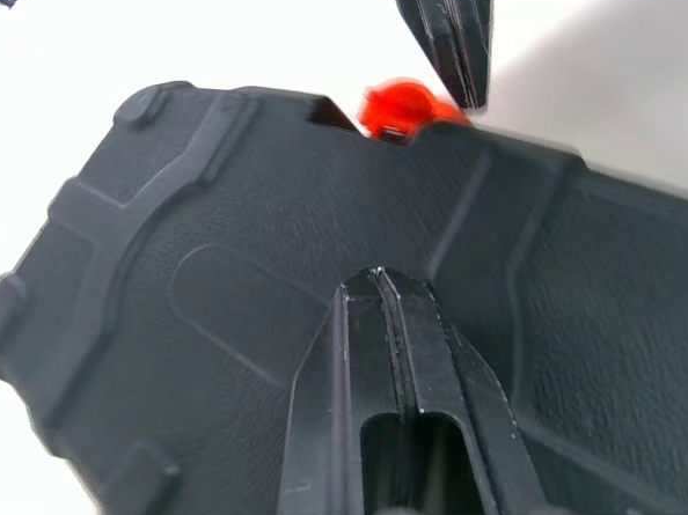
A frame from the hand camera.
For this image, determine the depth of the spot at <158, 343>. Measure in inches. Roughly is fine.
Looks like 5 inches.
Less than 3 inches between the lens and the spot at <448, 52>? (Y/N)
N.
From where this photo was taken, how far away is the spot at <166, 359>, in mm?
Roughly 115 millimetres from the viewpoint.
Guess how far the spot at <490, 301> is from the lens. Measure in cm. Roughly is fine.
The depth is 9 centimetres.
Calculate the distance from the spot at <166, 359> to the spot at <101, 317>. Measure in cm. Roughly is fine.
I'd say 3 centimetres.
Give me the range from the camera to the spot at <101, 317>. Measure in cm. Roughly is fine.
Roughly 13 centimetres from the viewpoint.
